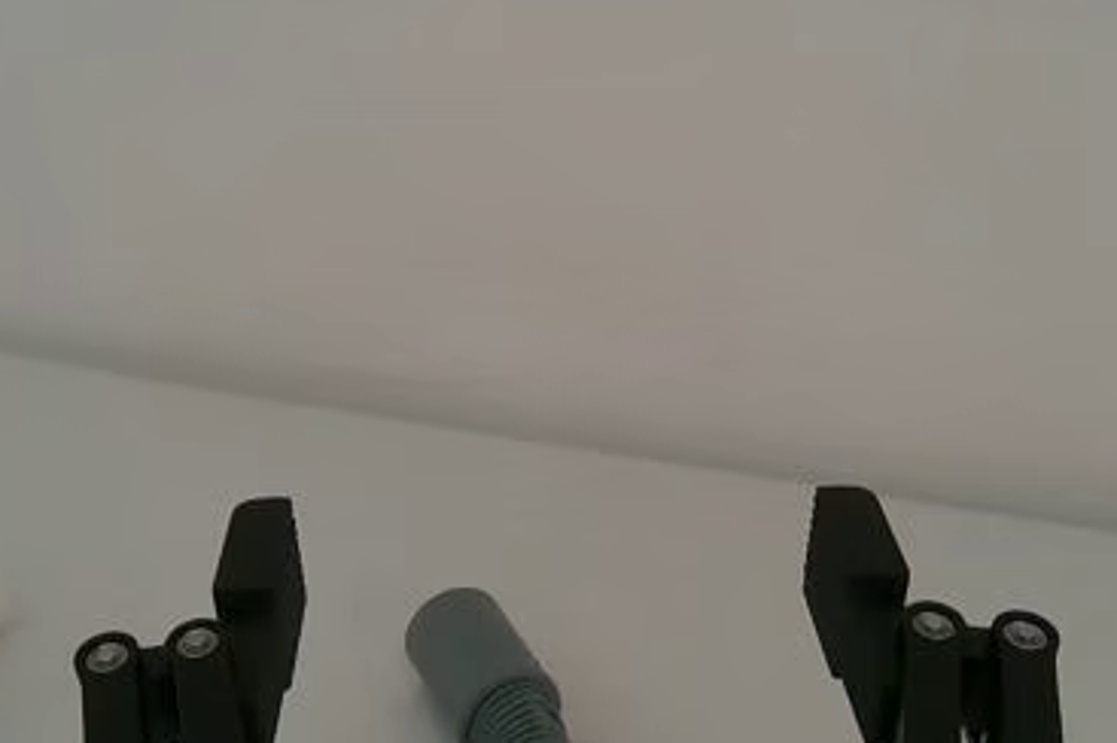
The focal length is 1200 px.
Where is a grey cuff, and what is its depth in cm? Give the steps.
Position in the image: (467, 656)
Edges: (434, 695), (521, 639)
Size in the image = √((521 − 434)² + (695 − 639)²) = 103 px
Physical size ≈ 2.5 cm
Distance = focal length × physical size / size in the image = 1200 × 2.5 / 103 = 29.1 cm
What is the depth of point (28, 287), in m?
0.48
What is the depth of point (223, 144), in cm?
42.2
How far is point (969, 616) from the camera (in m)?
0.36
